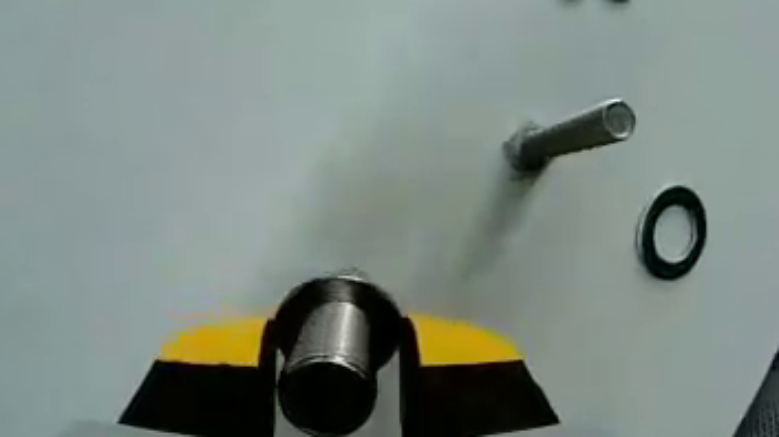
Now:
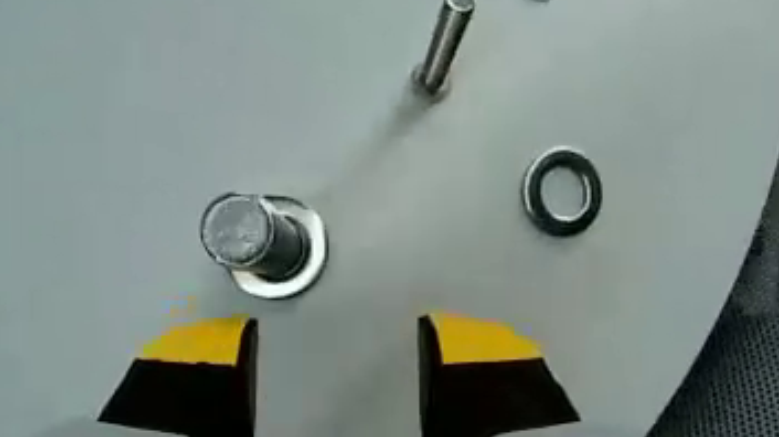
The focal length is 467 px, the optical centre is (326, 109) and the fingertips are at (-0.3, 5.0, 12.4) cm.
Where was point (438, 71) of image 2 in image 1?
[544, 155]
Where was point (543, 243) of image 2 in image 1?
[659, 289]
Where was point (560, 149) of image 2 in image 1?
[669, 187]
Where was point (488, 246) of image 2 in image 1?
[609, 303]
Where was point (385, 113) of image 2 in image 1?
[484, 204]
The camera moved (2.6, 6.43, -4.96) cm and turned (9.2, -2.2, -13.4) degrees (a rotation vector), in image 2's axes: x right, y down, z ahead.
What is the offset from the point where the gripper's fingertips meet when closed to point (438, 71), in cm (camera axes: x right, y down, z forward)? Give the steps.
Same point in image 1: (544, 155)
Lens distortion: significant, but it mostly cancels in the depth
Without the rotation = (544, 155) rotated by (-9.2, 2.2, 13.4) degrees = (548, 289)
Shift in y = 289 - 71 = 218 px
Pixels from centre = 289 - 109 = 180 px
Depth = (focal length * move down - pixels from centre * move ahead) / shift = (467 * 6.43 - 180 * (-4.96)) / 218 = (3002.81 - (-892.8)) / 218 = 3895.61 / 218 = 17.9 cm
Right of the camera = (x - centre x) * depth / focal length = (438 - 326) * 17.9 / 467 = 4.3 cm
Down from the camera = (y - centre y) * depth / focal length = (71 - 109) * 17.9 / 467 = -1.5 cm
Offset = (right, down, depth) - fingertips = (4.3, -1.5, 17.9) - (-0.3, 5.0, 12.4) = (4.6, -6.5, 5.5) cm
Would closing now pinch that exact spot? no
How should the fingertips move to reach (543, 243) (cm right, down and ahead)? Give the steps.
Same point in image 1: (659, 289)
Lens distortion: too large to triangulate
Estimated depth ~ 17.0 cm
Right of the camera ~ 8.9 cm
Down from the camera ~ 5.5 cm
Offset = (right, down, depth) - fingertips = (8.9, 5.5, 17.0) - (-0.3, 5.0, 12.4) = (9.2, 0.5, 4.6) cm
Would closing now pinch that exact spot? no
